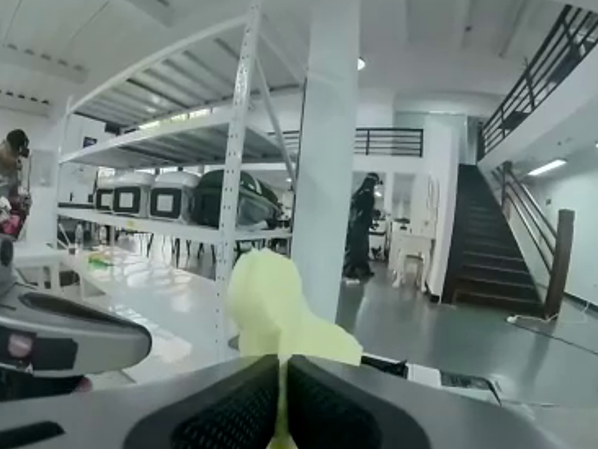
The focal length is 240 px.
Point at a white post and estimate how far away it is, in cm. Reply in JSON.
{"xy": [330, 105], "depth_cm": 111.1}
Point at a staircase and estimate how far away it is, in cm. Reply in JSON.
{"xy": [490, 273], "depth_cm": 278.5}
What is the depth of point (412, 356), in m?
1.712
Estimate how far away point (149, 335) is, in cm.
15.1
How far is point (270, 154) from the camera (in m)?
1.358
